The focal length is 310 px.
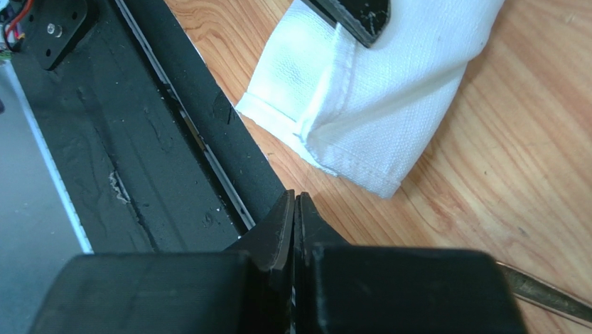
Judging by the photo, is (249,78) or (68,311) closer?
(68,311)

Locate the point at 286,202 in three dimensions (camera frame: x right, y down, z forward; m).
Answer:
(-0.004, 0.015, 0.129)

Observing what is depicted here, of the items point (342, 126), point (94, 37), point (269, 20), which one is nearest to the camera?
point (342, 126)

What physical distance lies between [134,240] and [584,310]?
24.4cm

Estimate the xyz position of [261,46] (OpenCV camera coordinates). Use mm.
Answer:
(-20, -71, 180)

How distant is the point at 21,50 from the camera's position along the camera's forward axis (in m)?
0.27

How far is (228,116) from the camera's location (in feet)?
0.69

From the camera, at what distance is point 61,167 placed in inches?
9.57

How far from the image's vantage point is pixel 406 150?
0.12 m

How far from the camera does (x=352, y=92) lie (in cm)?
11.1

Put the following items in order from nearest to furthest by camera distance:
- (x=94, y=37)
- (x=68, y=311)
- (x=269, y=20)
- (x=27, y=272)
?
1. (x=68, y=311)
2. (x=269, y=20)
3. (x=94, y=37)
4. (x=27, y=272)

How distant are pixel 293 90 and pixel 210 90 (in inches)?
3.66

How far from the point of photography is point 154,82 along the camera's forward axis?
212 mm

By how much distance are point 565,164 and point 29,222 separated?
14.45 inches

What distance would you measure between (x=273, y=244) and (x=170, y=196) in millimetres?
142

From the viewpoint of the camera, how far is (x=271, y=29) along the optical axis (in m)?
0.18

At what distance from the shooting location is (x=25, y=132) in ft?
0.86

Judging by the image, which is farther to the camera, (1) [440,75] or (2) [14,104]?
(2) [14,104]

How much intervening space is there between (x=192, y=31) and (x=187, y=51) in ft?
0.09

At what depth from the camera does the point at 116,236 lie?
0.22 m

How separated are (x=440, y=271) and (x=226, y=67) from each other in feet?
0.60

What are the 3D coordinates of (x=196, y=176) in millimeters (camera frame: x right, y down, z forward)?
(-64, 6, 196)
